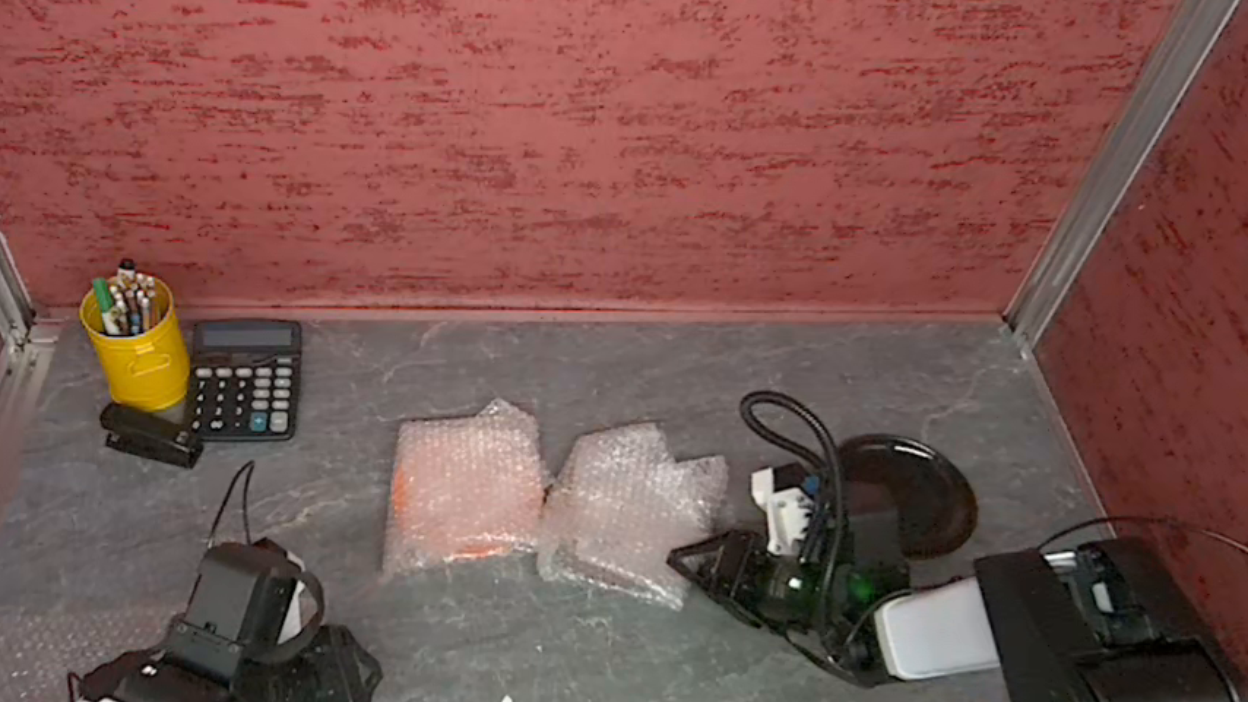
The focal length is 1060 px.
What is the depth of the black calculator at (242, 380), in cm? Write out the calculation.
Actual size ≈ 12.6 cm
Opposite edges: (184, 380), (301, 380)
Apparent size = 301 - 184 = 117 px
Depth = focal length × actual size / apparent size = 1060 × 12.6 / 117 = 114.2 cm
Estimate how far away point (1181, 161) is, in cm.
101.3
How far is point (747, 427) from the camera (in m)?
0.884
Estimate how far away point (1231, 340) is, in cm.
94.5
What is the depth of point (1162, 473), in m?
1.048
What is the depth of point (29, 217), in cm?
116.2
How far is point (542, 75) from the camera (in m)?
1.011
